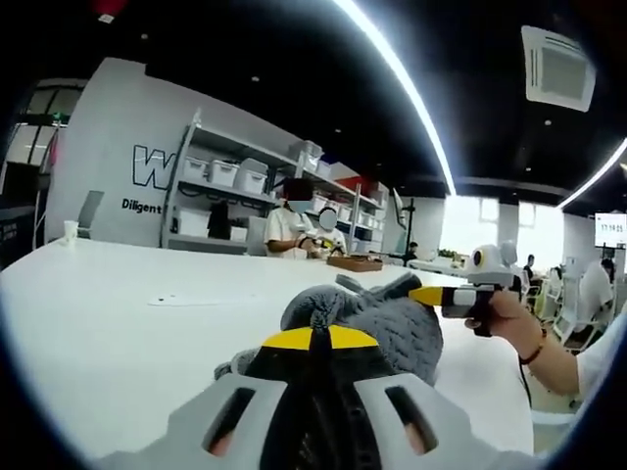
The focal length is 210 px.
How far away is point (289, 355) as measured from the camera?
7.4cm

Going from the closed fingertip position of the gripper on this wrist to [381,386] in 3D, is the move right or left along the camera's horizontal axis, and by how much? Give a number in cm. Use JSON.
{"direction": "right", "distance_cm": 2.4}

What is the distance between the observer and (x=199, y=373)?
0.165 metres

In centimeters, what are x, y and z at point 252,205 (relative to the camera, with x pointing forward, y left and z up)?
(287.8, 93.5, 43.2)

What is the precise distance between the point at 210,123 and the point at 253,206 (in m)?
1.357

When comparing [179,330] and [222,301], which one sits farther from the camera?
[222,301]

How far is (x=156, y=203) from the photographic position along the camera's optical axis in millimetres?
1878

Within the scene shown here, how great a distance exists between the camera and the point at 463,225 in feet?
15.185

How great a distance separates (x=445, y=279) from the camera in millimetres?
1269

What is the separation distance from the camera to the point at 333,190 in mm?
3760

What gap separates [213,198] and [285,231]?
1.466 m

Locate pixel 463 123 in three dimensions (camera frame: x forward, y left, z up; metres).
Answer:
(2.282, -2.290, 1.734)

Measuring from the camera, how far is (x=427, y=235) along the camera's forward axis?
526.7 centimetres

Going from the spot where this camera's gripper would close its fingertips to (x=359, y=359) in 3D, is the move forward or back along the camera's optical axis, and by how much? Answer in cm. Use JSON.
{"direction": "back", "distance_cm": 5.4}

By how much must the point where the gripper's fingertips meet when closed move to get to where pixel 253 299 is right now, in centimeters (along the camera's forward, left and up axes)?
(33.5, 14.8, -10.1)

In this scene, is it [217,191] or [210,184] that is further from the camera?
[217,191]

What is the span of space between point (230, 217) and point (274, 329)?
260.2 centimetres

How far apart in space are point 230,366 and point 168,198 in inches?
99.70

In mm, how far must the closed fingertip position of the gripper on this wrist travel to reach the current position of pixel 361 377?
68

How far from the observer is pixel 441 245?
497.0 centimetres

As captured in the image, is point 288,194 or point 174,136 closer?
point 288,194

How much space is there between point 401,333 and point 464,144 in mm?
4122

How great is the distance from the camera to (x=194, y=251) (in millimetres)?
2286

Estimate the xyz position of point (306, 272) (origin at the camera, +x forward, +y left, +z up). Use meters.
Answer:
(0.913, 0.049, -0.167)

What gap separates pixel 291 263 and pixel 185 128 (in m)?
2.288

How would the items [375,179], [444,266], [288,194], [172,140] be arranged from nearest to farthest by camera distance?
1. [288,194]
2. [172,140]
3. [444,266]
4. [375,179]

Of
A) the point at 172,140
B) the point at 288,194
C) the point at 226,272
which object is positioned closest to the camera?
the point at 226,272
